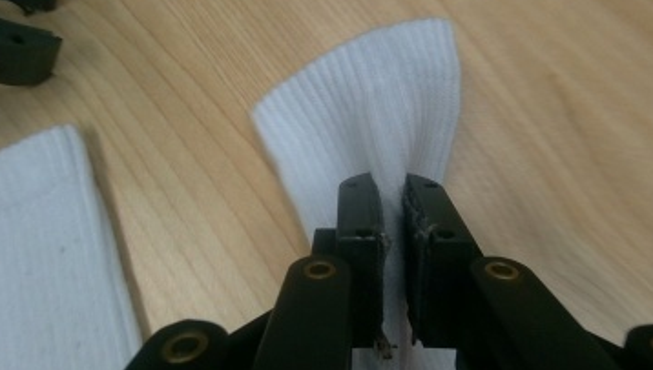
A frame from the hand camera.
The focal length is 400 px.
(1) Is the point at (x=245, y=369) out past 10 cm from the camera?
Solution: no
(2) quick check: the point at (x=455, y=321) or the point at (x=194, y=137) closer to cam?
Solution: point at (x=455, y=321)
(3) What distance separates the point at (x=635, y=272) from the camera? (Unit: centimeters) Number only.
Solution: 11.4
(4) Compute the depth of the point at (x=225, y=152) in camera coordinates. (Unit: centimeters) Number only.
Solution: 13.3
(5) Could you tell me how far apart the point at (x=635, y=272) and the point at (x=562, y=241) really are? (Unit: centimeters) Number only.
Solution: 2.3
(6) What is the distance between the camera and the point at (x=117, y=226)? (Unit: centimeters) Number only.
Solution: 12.8
(7) Where along the depth axis is the point at (x=562, y=241), counting from the camera? (Unit: centimeters) Number only.
Solution: 11.8
